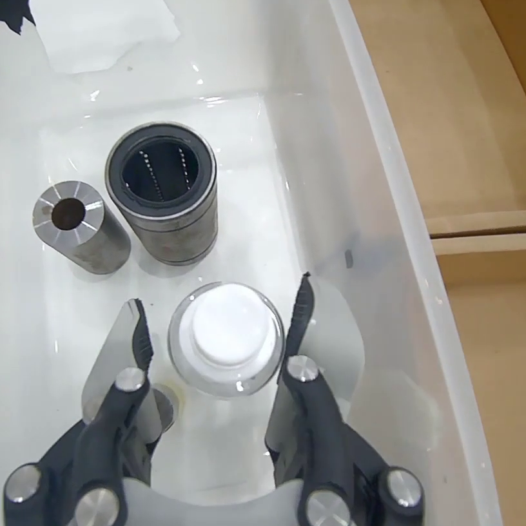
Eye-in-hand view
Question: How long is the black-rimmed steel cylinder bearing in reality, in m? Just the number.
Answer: 0.073

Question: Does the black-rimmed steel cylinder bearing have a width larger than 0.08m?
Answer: no

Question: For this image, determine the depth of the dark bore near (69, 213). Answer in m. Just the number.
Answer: 0.163

